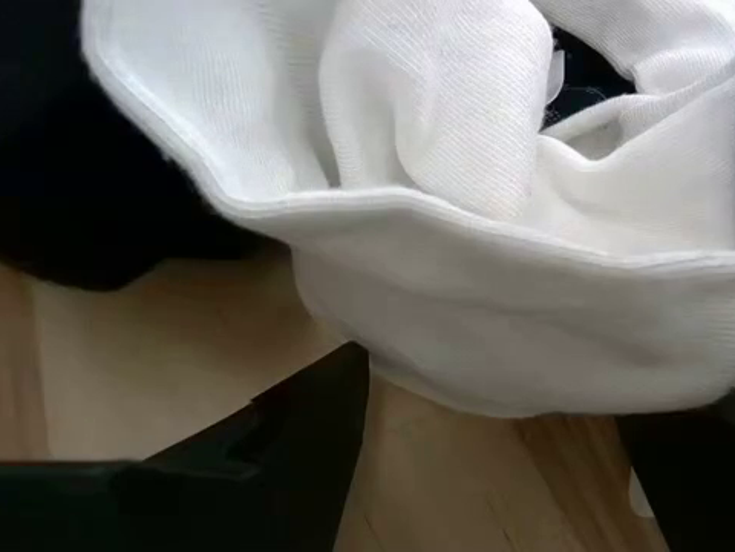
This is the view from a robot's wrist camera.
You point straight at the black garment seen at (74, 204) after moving 7.6 cm left and 3.8 cm up.
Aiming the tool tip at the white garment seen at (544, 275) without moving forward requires 0.3 cm right and 3.4 cm up.
